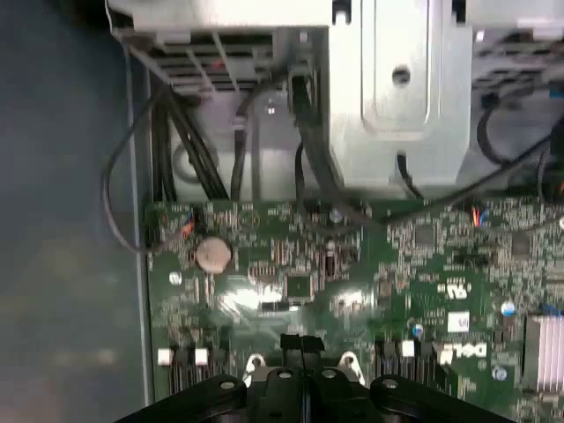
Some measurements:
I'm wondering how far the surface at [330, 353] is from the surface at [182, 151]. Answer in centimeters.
15.8 cm
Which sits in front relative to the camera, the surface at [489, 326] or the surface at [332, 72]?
the surface at [332, 72]
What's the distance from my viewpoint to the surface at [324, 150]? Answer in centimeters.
13.7 cm
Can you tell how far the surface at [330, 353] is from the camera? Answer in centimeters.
21.0 cm
